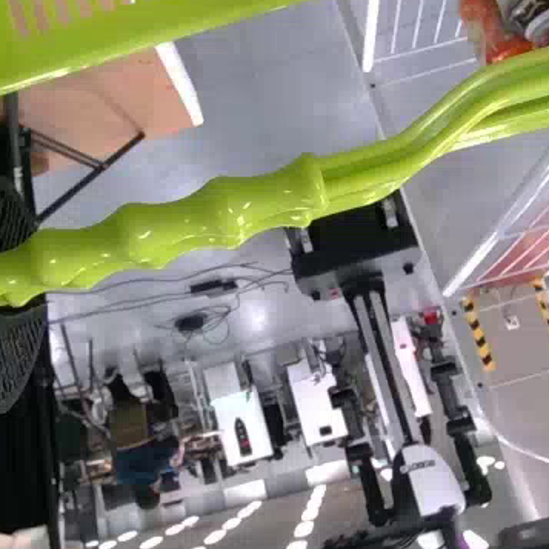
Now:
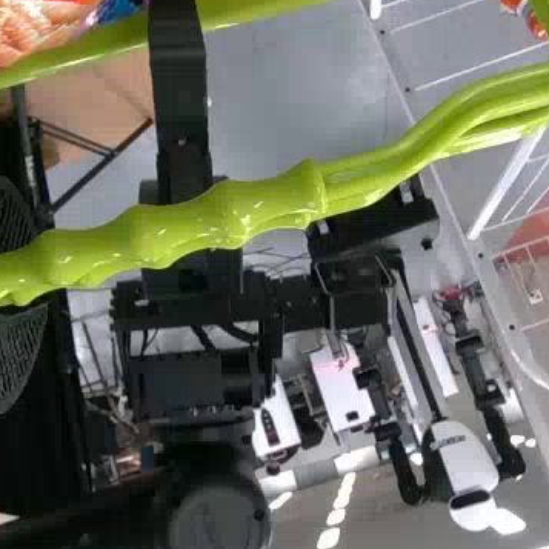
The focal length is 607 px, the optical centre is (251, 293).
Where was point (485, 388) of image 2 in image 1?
[457, 414]
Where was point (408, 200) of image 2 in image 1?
[392, 225]
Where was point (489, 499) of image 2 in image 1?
[456, 524]
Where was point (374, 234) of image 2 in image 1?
[357, 257]
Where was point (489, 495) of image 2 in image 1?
[456, 521]
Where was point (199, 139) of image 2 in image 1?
moved
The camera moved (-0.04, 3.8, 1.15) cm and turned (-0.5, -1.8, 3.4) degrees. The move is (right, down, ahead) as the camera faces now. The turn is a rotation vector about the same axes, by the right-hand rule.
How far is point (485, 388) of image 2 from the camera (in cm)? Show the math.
In image 1: (457, 414)
Lens distortion: small
With the camera's turn undone = (457, 414) rotated by (0.5, 1.8, -3.4) degrees = (485, 397)
Shift in y = 397 - 388 = 9 px, too small to triangulate
Depth ≈ 257.5 cm
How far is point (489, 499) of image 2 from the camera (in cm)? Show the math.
In image 1: (456, 524)
Lens distortion: small
With the camera's turn undone = (456, 524) rotated by (0.5, 1.8, -3.4) degrees = (490, 507)
Shift in y = 507 - 499 = 8 px, too small to triangulate
Depth ≈ 223.0 cm
